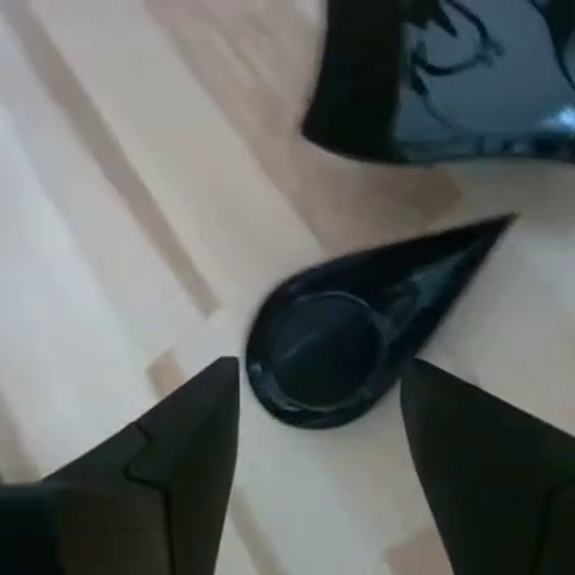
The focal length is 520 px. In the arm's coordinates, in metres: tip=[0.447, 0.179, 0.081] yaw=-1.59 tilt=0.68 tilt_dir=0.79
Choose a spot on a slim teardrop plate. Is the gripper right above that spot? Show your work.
Slim teardrop plate: at (352, 326)
Spot straight below the gripper: (395, 367)
Gap right in the image ≈ -0.012 m
Gap up in the image ≈ 0.012 m
Image right, in the arm's axes = (cos(yaw), sin(yaw)) = (cos(-1.59), sin(-1.59)) = (-0.019, -1.000)
Image up, in the arm's axes = (-sin(yaw), cos(yaw)) = (1.000, -0.019)
Move = gap right × image right + gap up × image up = -0.012 × (-0.019, -1.000) + 0.012 × (1.000, -0.019) = (0.012, 0.012) m
New position = tip + move = (0.447, 0.179) + (0.012, 0.012) = (0.459, 0.191) m
Distance to move = √(0.012² + 0.012²) = 0.017 m
Lined up (within 0.02 m)? 0.017 < 0.02, so yes
